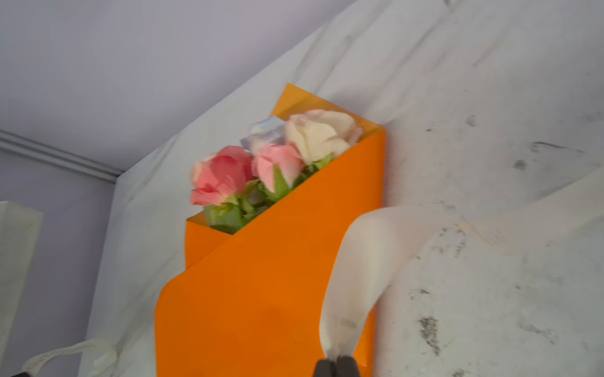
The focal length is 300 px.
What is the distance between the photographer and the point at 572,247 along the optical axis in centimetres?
18.3

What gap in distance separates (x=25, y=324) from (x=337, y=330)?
82.8 centimetres

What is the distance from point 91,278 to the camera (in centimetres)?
76.5

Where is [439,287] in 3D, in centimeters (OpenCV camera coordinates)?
(11.3, 7.5, 23.3)

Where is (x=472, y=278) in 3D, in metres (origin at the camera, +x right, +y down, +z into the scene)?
(0.132, 0.066, 0.219)

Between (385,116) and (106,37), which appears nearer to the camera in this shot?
(385,116)

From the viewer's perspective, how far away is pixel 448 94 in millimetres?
275

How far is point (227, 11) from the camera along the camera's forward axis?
0.444 m

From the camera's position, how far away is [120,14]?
1.497ft

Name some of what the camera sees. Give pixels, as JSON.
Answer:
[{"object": "cream lettered ribbon", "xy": [366, 267]}]

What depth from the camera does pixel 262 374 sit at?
278 millimetres

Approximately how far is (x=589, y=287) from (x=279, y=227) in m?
0.251

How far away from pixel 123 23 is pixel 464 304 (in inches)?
21.37

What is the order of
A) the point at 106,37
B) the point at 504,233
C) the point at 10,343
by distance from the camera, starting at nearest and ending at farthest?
1. the point at 504,233
2. the point at 106,37
3. the point at 10,343

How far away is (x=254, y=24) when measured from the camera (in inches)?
17.95

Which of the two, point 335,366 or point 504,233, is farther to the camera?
point 504,233

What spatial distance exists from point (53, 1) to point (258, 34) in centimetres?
26.5

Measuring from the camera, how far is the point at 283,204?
31.8cm
